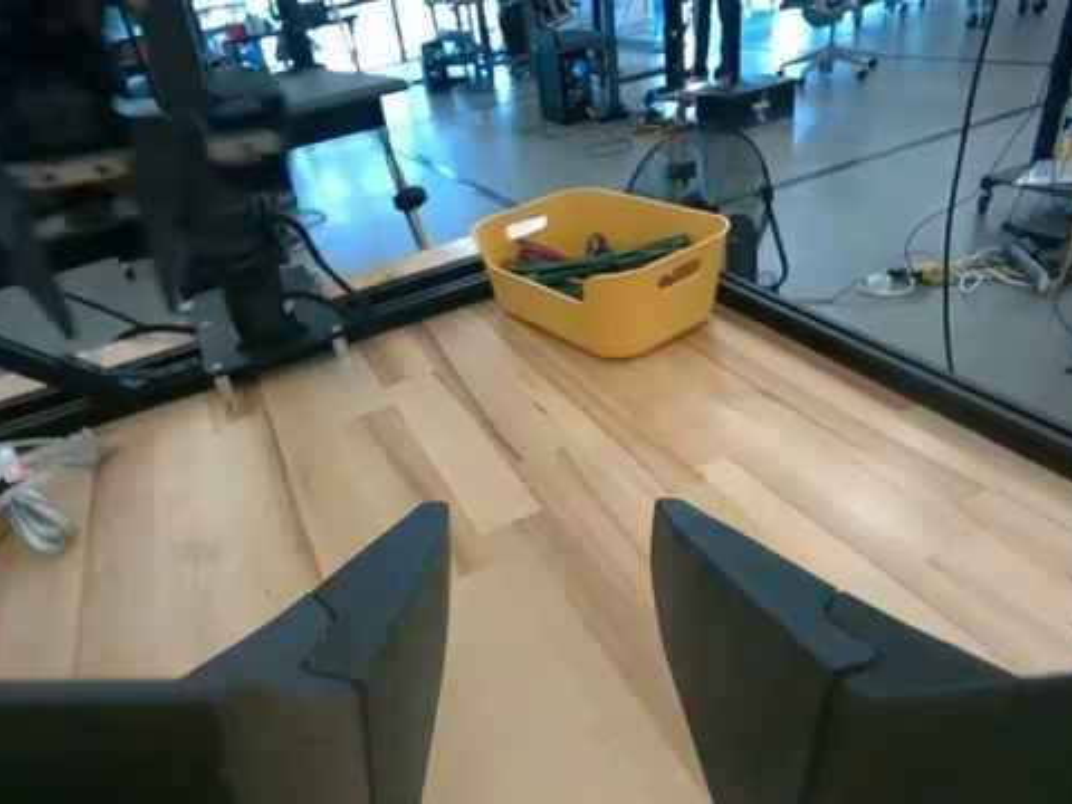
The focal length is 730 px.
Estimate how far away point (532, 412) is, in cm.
52.9
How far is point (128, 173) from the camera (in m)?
0.31
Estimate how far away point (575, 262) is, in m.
0.63
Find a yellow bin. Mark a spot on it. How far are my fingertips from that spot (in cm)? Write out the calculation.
Where the fingertips would meet: at (558, 529), depth ≈ 10.9 cm
Yellow bin: at (651, 302), depth ≈ 54.5 cm
Ahead = object depth − fingertip depth = 54.5 − 10.9 = 43.6 cm
Right of the fingertips ≈ 11.2 cm
Down from the fingertips ≈ -9.6 cm
Distance = √(ahead² + right² + down²) = √(43.6² + 11.2² + (-9.6)²) = 46.0 cm
